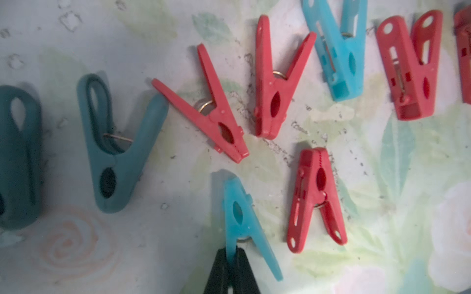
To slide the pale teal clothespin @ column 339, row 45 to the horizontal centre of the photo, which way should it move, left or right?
left

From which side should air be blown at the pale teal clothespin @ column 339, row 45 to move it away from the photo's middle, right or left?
left

